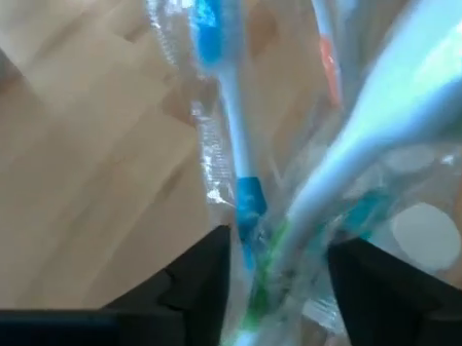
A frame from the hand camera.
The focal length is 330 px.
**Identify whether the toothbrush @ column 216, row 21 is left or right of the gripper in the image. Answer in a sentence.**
With respect to the fingers, the toothbrush @ column 216, row 21 is located on the left.

